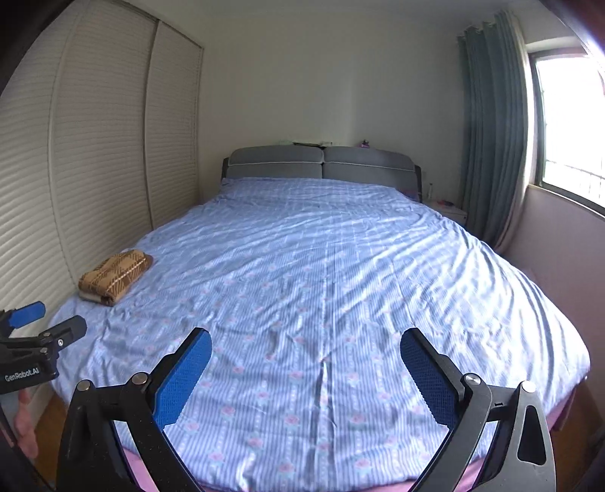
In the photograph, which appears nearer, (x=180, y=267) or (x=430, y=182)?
(x=180, y=267)

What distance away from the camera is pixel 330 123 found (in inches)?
81.00

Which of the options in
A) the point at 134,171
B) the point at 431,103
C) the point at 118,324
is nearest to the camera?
the point at 118,324

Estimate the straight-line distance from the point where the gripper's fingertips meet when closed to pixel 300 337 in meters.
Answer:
0.34

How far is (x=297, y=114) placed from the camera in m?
2.03

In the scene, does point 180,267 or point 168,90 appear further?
point 168,90

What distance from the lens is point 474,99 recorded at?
1.45 m

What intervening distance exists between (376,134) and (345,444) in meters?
2.47

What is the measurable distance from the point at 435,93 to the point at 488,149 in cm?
86.9

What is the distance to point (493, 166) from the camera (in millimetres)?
1493

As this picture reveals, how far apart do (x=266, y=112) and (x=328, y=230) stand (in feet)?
5.99

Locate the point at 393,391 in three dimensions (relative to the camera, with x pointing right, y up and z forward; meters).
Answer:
(0.152, -0.229, 0.341)

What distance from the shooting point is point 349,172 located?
6.387 feet

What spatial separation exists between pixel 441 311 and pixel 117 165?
1919 millimetres

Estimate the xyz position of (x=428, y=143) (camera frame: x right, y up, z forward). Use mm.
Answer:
(1303, 1241, 2010)

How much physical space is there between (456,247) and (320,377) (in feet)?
2.77

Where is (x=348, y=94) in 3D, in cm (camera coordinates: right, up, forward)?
(43.2, 167.0, 190.3)

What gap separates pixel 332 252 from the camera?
771 mm

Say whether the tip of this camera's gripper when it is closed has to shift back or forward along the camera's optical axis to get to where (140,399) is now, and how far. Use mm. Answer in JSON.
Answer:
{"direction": "back", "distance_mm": 77}

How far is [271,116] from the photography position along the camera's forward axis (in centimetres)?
205.0

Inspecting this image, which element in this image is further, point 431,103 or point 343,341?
point 431,103

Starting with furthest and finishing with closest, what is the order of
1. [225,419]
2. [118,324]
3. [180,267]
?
[180,267]
[118,324]
[225,419]

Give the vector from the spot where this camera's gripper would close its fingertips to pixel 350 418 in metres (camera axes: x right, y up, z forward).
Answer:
(0.069, -0.211, 0.170)

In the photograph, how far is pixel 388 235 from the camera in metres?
0.95

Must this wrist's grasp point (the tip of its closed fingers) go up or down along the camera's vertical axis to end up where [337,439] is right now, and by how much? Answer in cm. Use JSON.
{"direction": "down", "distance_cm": 22.9}

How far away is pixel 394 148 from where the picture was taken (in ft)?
6.88

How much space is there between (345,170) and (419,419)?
78.28 inches
